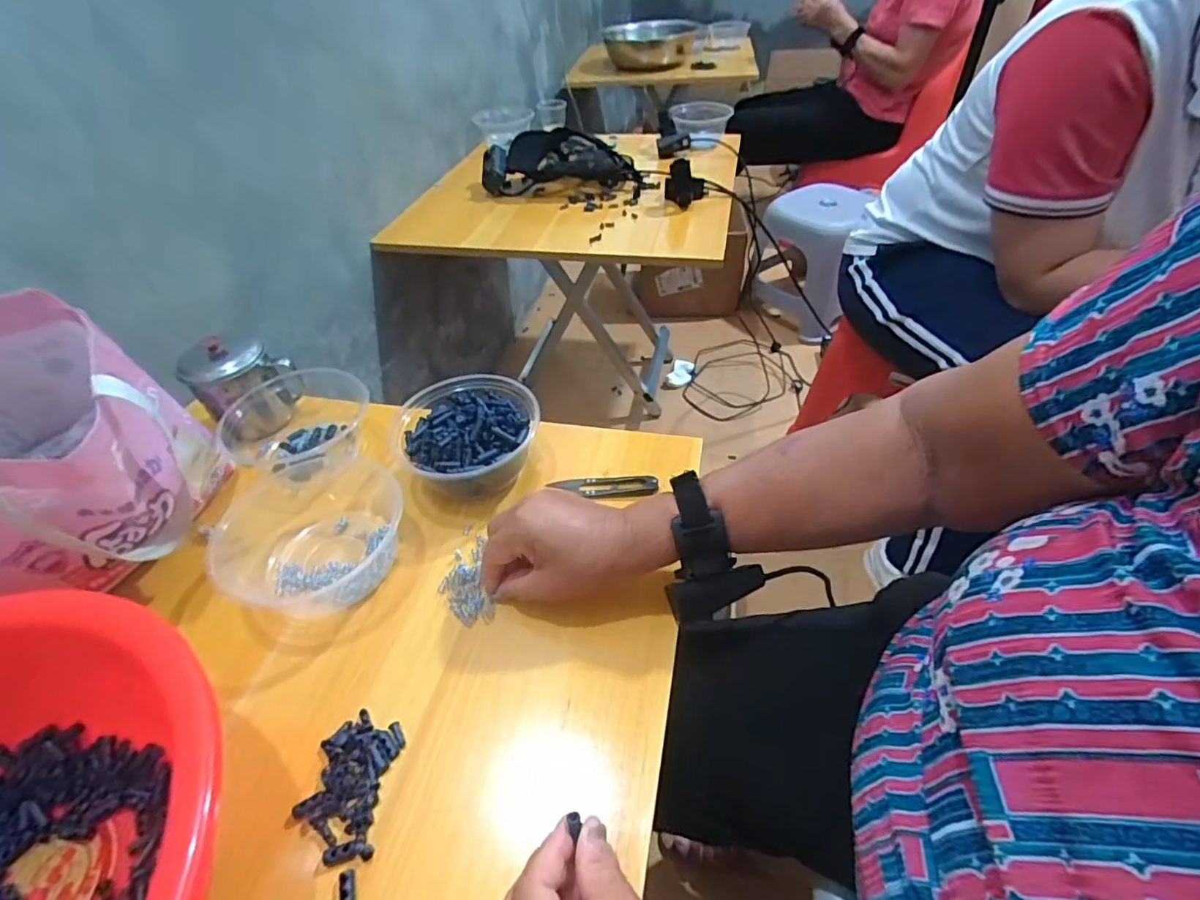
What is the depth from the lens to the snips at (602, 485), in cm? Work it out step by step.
Edge pixels: (546, 487), (658, 482)
True size across the view ~ 10.3 cm
Apparent size = sqrt((658 - 546)**2 + (487 - 482)**2) = 112 px
Focal length ~ 550 px
Depth = focal length * true size / apparent size = 550 * 10.3 / 112 = 50.6 cm
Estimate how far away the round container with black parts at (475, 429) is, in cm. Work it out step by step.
Edge pixels: (393, 431), (537, 431)
True size across the view ~ 13.7 cm
Apparent size = 537 - 393 = 144 px
Depth = focal length * true size / apparent size = 550 * 13.7 / 144 = 52.3 cm
